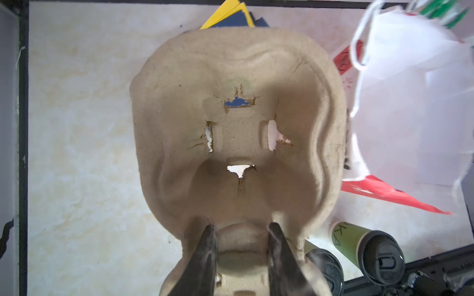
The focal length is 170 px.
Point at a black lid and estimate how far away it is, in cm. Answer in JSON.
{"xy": [381, 258], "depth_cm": 30.2}
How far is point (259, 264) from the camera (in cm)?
8.8
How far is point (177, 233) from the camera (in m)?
0.09
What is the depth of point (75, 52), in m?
0.38
